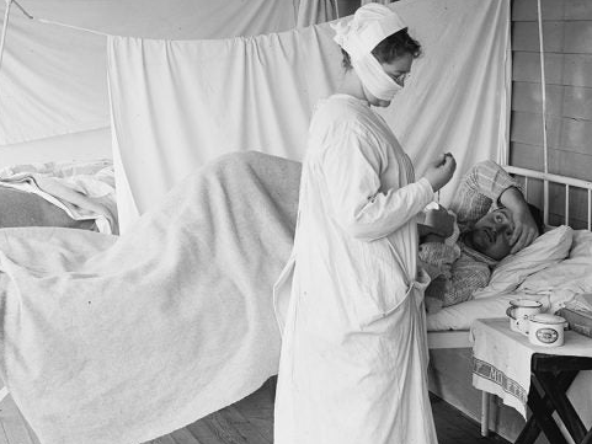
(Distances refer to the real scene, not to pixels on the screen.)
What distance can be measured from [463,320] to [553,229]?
606 millimetres

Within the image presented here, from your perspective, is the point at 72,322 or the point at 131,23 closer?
the point at 72,322

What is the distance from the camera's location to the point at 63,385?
3089mm

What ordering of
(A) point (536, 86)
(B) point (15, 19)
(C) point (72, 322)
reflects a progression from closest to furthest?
(C) point (72, 322) < (A) point (536, 86) < (B) point (15, 19)

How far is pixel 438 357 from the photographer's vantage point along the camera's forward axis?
14.7 feet

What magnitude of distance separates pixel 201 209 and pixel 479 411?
4.82ft

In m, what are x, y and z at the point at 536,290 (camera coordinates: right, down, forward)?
(0.81, 0.23, 3.44)

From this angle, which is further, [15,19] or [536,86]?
[15,19]

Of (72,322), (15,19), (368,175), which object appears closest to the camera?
(368,175)

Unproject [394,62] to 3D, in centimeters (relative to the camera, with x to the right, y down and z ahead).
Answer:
(26, -42, 266)

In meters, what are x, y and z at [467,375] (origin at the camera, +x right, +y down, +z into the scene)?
(0.71, 0.64, 4.25)

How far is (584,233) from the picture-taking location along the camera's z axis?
3567 mm

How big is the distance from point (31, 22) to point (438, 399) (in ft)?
10.2

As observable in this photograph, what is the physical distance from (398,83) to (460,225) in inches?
50.7

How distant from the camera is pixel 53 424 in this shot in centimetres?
308

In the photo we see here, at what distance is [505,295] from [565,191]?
0.55 metres

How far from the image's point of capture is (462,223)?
3.88 meters

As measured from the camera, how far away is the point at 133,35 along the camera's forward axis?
5.71 m

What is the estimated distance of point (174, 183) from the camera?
405 centimetres

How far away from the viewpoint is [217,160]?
3.61m

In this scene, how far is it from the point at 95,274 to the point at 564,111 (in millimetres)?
1798

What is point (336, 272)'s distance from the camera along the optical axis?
2678 millimetres

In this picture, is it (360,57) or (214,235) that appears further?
(214,235)
